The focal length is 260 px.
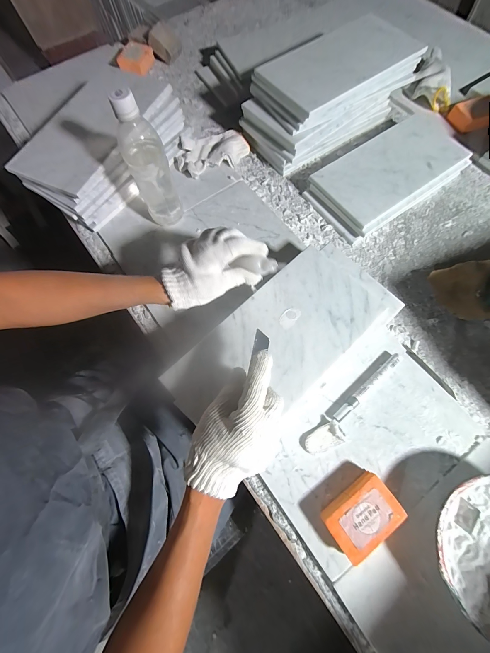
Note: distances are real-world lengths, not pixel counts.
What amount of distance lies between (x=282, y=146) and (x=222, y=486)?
0.589 metres

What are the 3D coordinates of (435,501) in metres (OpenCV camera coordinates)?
(0.264, 0.242, 0.361)

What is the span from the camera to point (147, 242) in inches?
19.69

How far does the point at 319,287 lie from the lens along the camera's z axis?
1.277ft

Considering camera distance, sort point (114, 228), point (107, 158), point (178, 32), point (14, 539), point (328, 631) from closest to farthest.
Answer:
point (14, 539) < point (107, 158) < point (114, 228) < point (178, 32) < point (328, 631)

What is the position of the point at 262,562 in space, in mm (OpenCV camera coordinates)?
(70, 936, 1030)

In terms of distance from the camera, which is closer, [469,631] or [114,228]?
[469,631]

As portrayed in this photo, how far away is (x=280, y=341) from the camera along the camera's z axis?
361 millimetres

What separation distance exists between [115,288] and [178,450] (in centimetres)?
27.8

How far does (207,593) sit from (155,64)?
1.731 metres

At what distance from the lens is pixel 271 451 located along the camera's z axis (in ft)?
1.251

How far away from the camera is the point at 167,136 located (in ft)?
1.773

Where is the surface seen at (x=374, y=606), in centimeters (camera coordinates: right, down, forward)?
(16.2, 34.9, 32.4)

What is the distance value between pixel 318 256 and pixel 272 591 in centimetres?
127.4

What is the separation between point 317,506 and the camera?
1.171 feet

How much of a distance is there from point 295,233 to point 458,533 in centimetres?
50.9

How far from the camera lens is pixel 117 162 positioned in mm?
482

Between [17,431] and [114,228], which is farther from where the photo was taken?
[114,228]

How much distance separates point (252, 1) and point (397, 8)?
43.0 centimetres

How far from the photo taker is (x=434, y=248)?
50.8cm

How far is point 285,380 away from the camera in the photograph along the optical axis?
33.9 centimetres

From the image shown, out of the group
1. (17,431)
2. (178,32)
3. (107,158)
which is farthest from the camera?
(178,32)

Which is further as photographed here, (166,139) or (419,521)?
(166,139)
